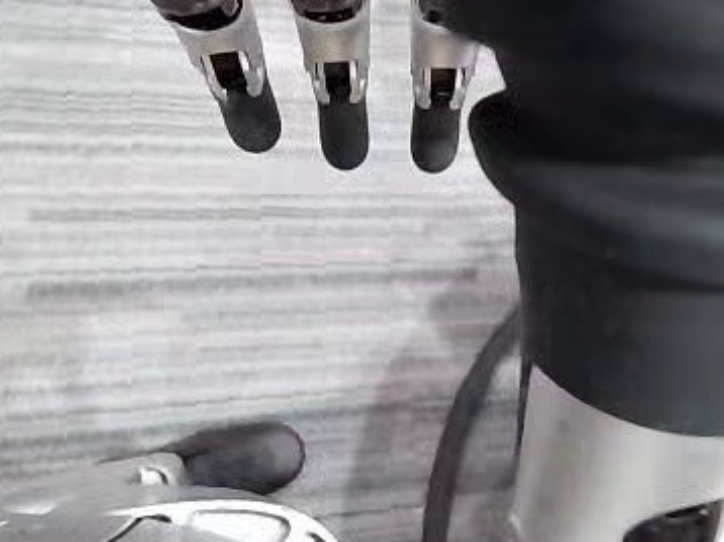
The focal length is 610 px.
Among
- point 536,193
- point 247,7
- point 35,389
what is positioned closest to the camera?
point 536,193

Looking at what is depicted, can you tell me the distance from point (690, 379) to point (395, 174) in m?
0.585

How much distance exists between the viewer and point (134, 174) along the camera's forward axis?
60.4 centimetres

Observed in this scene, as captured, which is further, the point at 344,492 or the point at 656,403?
the point at 344,492

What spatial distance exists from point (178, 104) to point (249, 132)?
48.1 cm

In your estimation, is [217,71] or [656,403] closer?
[656,403]

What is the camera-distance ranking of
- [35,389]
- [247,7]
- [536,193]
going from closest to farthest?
[536,193] < [247,7] < [35,389]

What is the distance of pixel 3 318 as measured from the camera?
561mm

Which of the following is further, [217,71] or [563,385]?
[217,71]

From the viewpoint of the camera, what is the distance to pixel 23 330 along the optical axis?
56.1cm

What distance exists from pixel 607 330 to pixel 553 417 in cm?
1.8

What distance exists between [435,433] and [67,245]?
15.12 inches

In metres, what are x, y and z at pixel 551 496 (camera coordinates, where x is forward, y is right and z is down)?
(0.086, 0.028, 0.033)

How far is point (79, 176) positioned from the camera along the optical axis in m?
0.597

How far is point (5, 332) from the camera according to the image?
0.559 meters

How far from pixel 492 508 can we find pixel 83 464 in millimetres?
376

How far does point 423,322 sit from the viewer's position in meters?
0.611

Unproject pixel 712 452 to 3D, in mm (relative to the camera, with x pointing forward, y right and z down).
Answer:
(73, 44, 23)

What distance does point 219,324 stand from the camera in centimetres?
58.4

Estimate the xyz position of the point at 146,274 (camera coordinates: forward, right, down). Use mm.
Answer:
(585, -198, 4)

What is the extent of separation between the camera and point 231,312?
58.8 centimetres

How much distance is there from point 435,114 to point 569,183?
12.6 centimetres

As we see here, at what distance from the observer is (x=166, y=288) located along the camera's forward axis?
1.919ft
